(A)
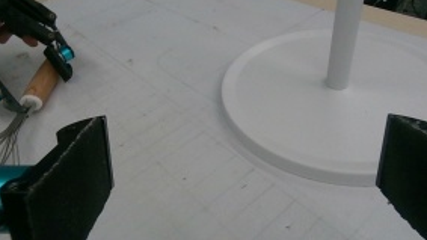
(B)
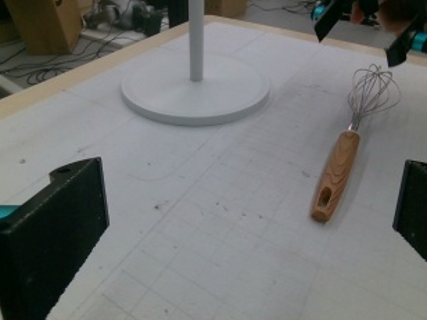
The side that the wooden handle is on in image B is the right.
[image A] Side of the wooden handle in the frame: left.
